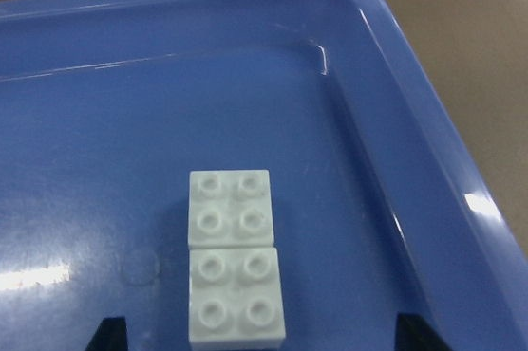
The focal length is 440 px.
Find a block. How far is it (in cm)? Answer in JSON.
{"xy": [235, 304], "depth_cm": 15.0}
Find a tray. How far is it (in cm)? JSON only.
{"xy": [73, 109], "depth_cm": 22.1}
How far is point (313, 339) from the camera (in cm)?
16.3
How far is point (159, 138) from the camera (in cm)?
21.1
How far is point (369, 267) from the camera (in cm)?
17.7
